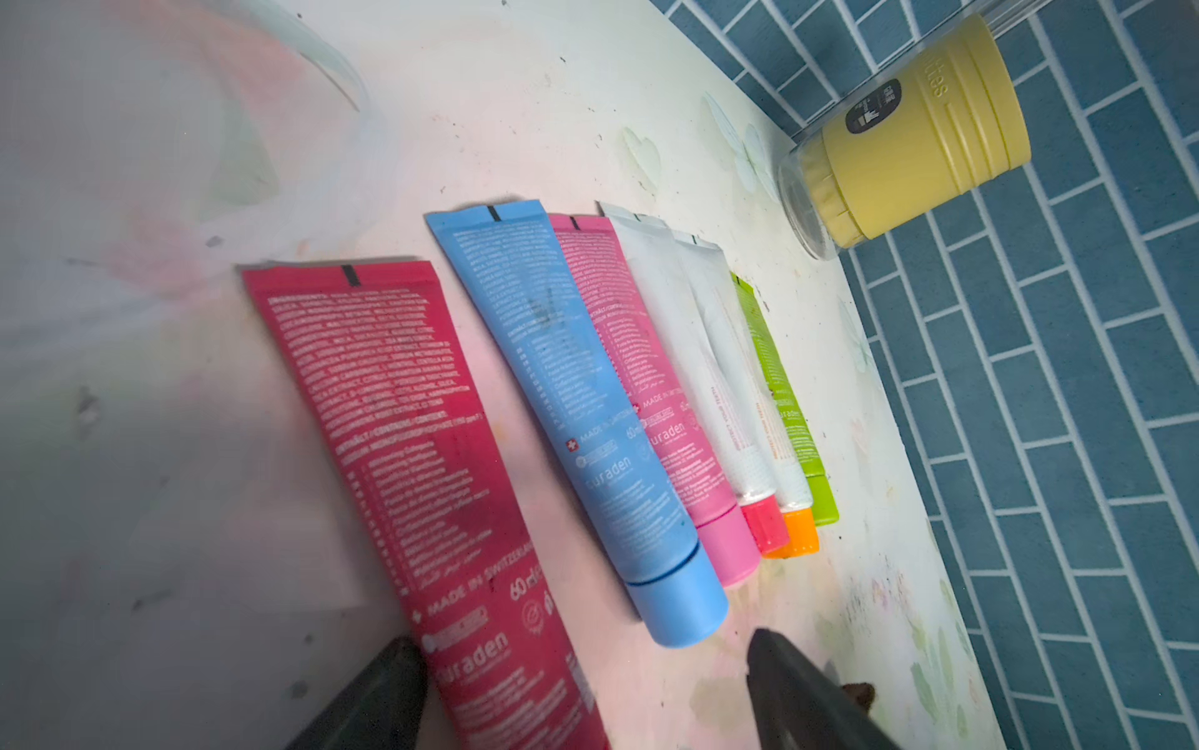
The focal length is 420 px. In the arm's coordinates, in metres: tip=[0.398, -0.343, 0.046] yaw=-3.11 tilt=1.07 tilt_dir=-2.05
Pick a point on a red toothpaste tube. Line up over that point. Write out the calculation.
Red toothpaste tube: pixel (402, 441)
Where the gripper would land: (552, 626)
Gap right in the picture ≈ -0.042 m
Gap up in the picture ≈ 0.038 m
Picture right, in the arm's axes = (cos(yaw), sin(yaw)) = (cos(-3.11), sin(-3.11)) = (-1.000, -0.032)
Picture up, in the arm's axes = (-sin(yaw), cos(yaw)) = (0.032, -1.000)
Move = gap right × picture right + gap up × picture up = -0.042 × (-1.000, -0.032) + 0.038 × (0.032, -1.000) = (0.043, -0.037) m
New position = tip + move = (0.398, -0.343) + (0.043, -0.037) = (0.441, -0.380) m
Distance to move = √(0.043² + (-0.037)²) = 0.057 m
Lined up before moving (within 0.02 m)? 0.057 ≥ 0.02, so no
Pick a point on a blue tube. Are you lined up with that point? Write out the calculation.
Blue tube: pixel (584, 403)
Where the gripper would land: (552, 626)
Gap right in the picture ≈ 0.011 m
Gap up in the picture ≈ 0.060 m
Picture right, in the arm's axes = (cos(yaw), sin(yaw)) = (cos(-3.11), sin(-3.11)) = (-1.000, -0.032)
Picture up, in the arm's axes = (-sin(yaw), cos(yaw)) = (0.032, -1.000)
Move = gap right × picture right + gap up × picture up = 0.011 × (-1.000, -0.032) + 0.060 × (0.032, -1.000) = (-0.009, -0.060) m
New position = tip + move = (0.398, -0.343) + (-0.009, -0.060) = (0.389, -0.403) m
Distance to move = √((-0.009)² + (-0.060)²) = 0.061 m
Lined up (within 0.02 m)? 0.061 ≥ 0.02, so no
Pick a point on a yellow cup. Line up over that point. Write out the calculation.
Yellow cup: pixel (908, 142)
Where the gripper would land: (552, 626)
Gap right in the picture ≈ 0.275 m
Gap up in the picture ≈ 0.313 m
Picture right, in the arm's axes = (cos(yaw), sin(yaw)) = (cos(-3.11), sin(-3.11)) = (-1.000, -0.032)
Picture up, in the arm's axes = (-sin(yaw), cos(yaw)) = (0.032, -1.000)
Move = gap right × picture right + gap up × picture up = 0.275 × (-1.000, -0.032) + 0.313 × (0.032, -1.000) = (-0.265, -0.322) m
New position = tip + move = (0.398, -0.343) + (-0.265, -0.322) = (0.133, -0.665) m
Distance to move = √((-0.265)² + (-0.322)²) = 0.417 m
Lined up before moving (within 0.02 m)? 0.417 ≥ 0.02, so no
